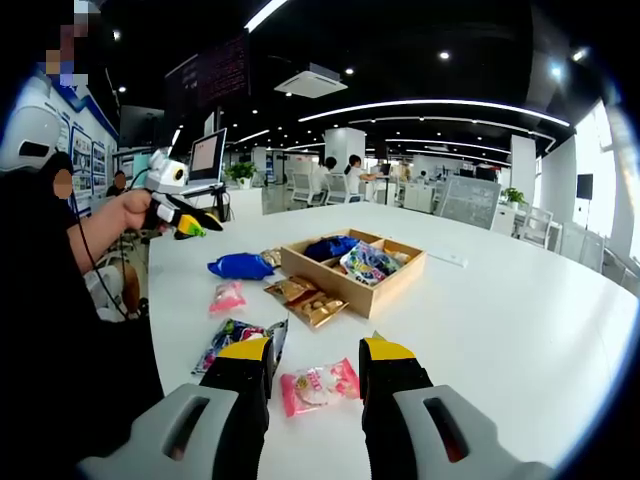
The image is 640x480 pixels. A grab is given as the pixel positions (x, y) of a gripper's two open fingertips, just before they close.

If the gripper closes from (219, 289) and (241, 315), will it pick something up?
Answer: Yes

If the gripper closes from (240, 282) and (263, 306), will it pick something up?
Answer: No

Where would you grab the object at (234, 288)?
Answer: [[206, 304], [248, 297]]

